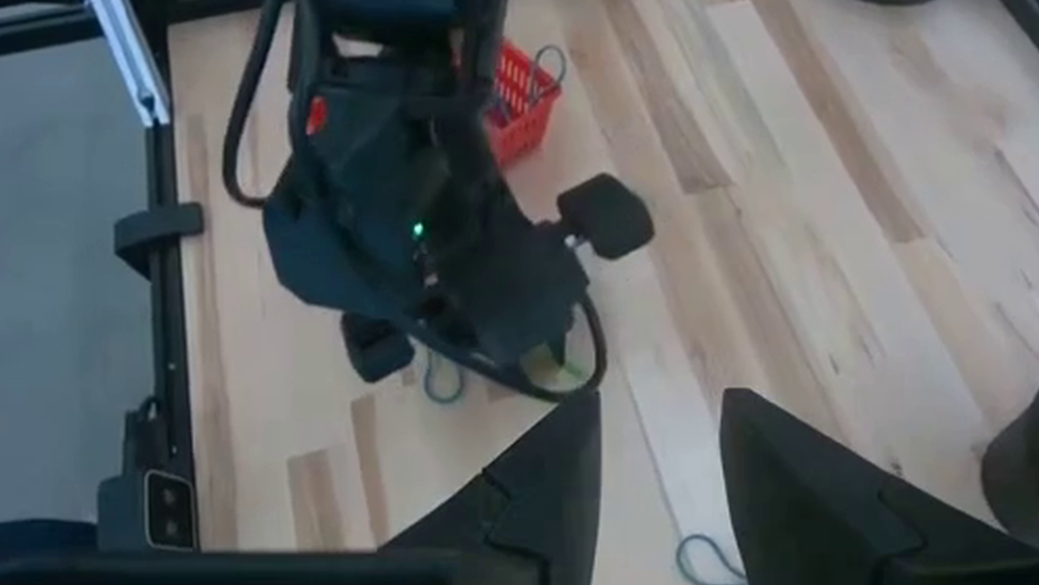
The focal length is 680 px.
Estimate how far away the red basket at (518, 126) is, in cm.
49.7
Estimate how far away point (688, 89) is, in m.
0.56
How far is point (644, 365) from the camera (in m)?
0.46
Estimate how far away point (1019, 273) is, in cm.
50.0
